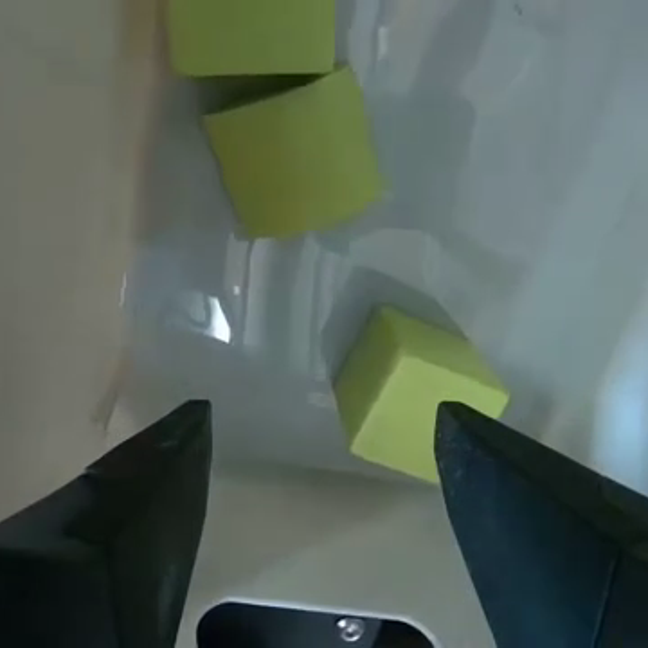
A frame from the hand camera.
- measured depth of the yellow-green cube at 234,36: 4.0 inches.
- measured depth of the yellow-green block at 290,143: 4.7 inches.
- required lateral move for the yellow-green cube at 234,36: Left.
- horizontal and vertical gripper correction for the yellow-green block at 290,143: 0.3 inches to the left; 2.0 inches up.
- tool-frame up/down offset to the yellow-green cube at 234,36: 2.7 inches up.
